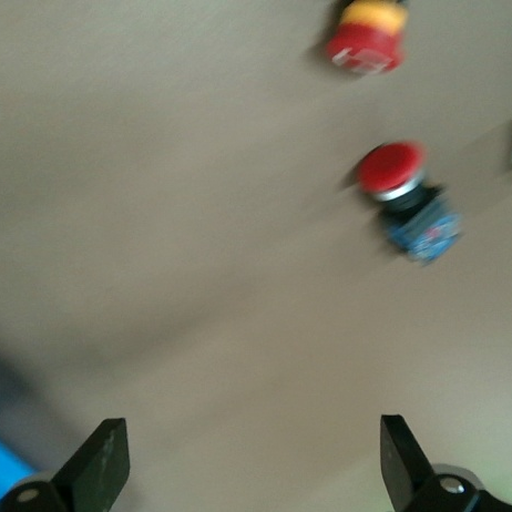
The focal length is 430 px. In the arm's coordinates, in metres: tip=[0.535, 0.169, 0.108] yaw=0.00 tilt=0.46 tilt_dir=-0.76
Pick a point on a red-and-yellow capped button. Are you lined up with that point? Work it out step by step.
Red-and-yellow capped button: pixel (366, 33)
Where the gripper would land: (199, 293)
Offset right in the image: about 0.088 m
Offset up in the image: about 0.140 m
Image right, in the arm's axes = (cos(yaw), sin(yaw)) = (cos(0.00), sin(0.00)) = (1.000, 0.000)
Image up, in the arm's axes = (-sin(yaw), cos(yaw)) = (0.000, 1.000)
Move = offset right * image right + offset up * image up = 0.088 * (1.000, 0.000) + 0.140 * (0.000, 1.000) = (0.088, 0.140) m
Target = tip + move = (0.535, 0.169) + (0.088, 0.140) = (0.623, 0.309) m
Distance to move = sqrt(0.088^2 + 0.140^2) = 0.165 m
Lined up (within 0.02 m)? 0.165 >= 0.02, so no
